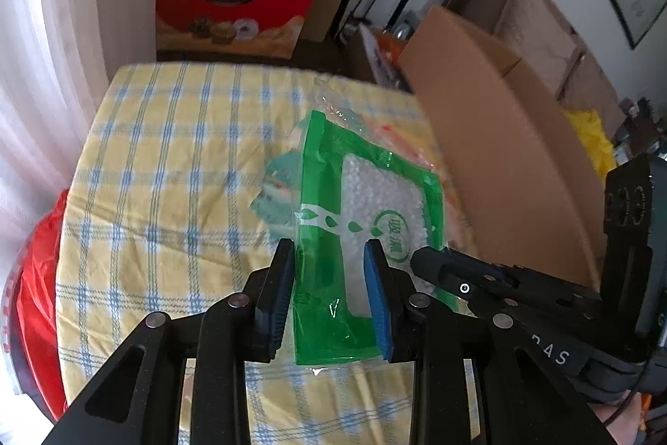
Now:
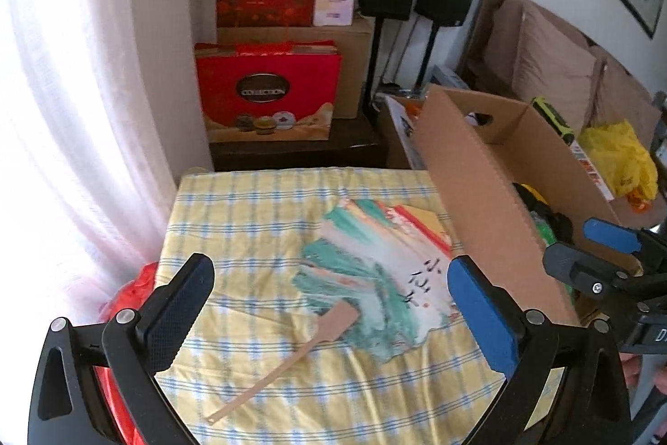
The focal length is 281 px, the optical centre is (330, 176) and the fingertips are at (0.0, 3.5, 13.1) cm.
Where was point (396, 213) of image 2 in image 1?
[383, 133]
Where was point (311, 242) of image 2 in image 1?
[278, 155]
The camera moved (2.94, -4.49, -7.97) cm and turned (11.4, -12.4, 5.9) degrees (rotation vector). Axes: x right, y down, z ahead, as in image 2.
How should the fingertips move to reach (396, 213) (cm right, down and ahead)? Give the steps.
Same point in image 1: (383, 133)
Lens distortion: small
Corrected for the turn = (383, 133) rotated by (-11.4, 12.4, -5.9) degrees = (447, 180)
Disparity in x = 447 - 396 = 51 px
Pixels from centre = 447 - 330 = 117 px
Depth = (focal length * move right - pixels from centre * move ahead) / disparity = (281 * 2.94 - 117 * (-7.97)) / 51 = (826.14 - (-932.49)) / 51 = 1758.63 / 51 = 34.5 cm
Right of the camera ≈ 8.4 cm
Down from the camera ≈ 4.6 cm
From the fingertips = (right, down, depth) - fingertips = (8.4, 4.6, 34.5) - (0.0, 3.5, 13.1) = (8.4, 1.1, 21.4) cm
Between the fingers? no
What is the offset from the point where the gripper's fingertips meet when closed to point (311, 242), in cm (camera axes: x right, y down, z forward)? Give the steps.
Same point in image 1: (278, 155)
Lens distortion: small
Corrected for the turn = (278, 155) rotated by (-11.4, 12.4, -5.9) degrees = (340, 213)
Disparity in x = 340 - 311 = 29 px
Pixels from centre = 340 - 330 = 10 px
Depth = (focal length * move right - pixels from centre * move ahead) / disparity = (281 * 2.94 - 10 * (-7.97)) / 29 = (826.14 - (-79.7)) / 29 = 905.84 / 29 = 31.2 cm
Right of the camera ≈ -2.1 cm
Down from the camera ≈ 7.5 cm
From the fingertips = (right, down, depth) - fingertips = (-2.1, 7.5, 31.2) - (0.0, 3.5, 13.1) = (-2.1, 4.0, 18.1) cm
Between the fingers? no
